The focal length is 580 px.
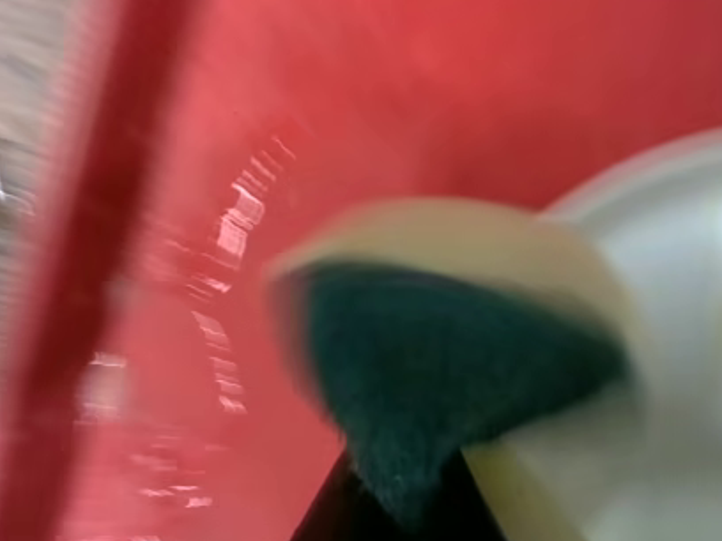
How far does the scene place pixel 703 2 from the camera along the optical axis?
0.126 meters

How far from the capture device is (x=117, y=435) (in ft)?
0.414

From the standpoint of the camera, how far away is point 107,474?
127 millimetres

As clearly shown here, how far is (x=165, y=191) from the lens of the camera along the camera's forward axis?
12.3 centimetres

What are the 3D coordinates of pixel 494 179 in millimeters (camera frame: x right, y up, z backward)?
(30, 20, -126)

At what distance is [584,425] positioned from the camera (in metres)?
0.130

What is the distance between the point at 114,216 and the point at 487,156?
0.080 metres

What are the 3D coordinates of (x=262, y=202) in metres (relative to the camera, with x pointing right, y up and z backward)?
(-0.021, 0.015, -0.124)

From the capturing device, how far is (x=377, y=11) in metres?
0.122

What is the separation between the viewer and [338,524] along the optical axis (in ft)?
0.216

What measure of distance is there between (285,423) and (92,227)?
0.058 metres

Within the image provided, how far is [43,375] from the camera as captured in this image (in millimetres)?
125

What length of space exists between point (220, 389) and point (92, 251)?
39 millimetres

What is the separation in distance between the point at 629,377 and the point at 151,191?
113mm

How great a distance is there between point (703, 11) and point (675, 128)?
28 millimetres

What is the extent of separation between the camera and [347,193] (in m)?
0.125

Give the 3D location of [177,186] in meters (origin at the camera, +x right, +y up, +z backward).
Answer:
(-0.038, 0.018, -0.123)
